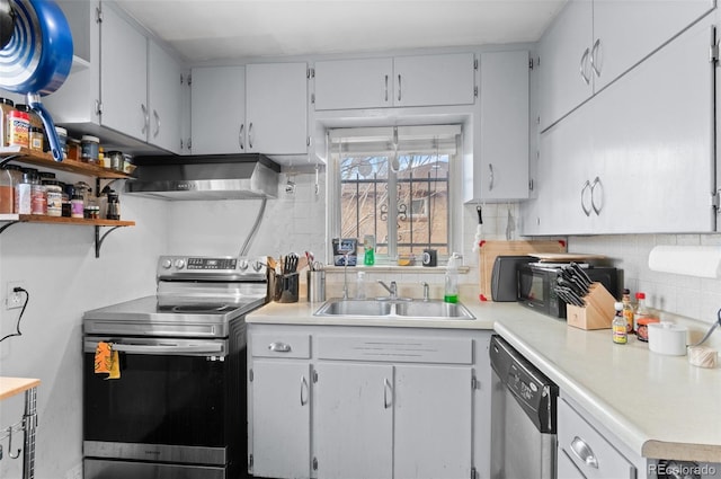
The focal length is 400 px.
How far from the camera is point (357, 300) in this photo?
254 cm

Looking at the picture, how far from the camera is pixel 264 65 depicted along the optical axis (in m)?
2.43

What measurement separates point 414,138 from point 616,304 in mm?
1627

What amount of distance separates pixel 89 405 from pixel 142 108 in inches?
60.9

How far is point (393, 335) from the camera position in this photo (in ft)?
6.47

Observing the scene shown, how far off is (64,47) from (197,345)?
1456 millimetres

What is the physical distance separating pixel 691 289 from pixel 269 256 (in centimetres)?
220

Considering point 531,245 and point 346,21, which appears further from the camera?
point 531,245

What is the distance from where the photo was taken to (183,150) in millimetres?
2459

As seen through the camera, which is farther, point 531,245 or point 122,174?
point 531,245

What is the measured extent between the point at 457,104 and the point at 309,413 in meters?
1.87

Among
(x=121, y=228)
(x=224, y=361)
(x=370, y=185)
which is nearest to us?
(x=224, y=361)

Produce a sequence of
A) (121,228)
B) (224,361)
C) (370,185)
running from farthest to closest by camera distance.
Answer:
(370,185) > (121,228) > (224,361)

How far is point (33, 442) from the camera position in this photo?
4.74ft

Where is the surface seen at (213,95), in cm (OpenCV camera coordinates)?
(-90, -88, 246)

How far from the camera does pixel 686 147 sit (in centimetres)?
112

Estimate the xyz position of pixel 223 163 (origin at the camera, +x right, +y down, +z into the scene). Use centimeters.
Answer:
(-82, -45, 240)

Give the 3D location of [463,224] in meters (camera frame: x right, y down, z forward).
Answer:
(0.68, -0.10, 2.66)

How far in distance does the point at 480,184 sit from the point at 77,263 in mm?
2195

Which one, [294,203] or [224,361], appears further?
[294,203]

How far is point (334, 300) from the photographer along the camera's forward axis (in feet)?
8.36

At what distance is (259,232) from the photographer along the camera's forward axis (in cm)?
275

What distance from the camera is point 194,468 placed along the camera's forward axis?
1.97 metres
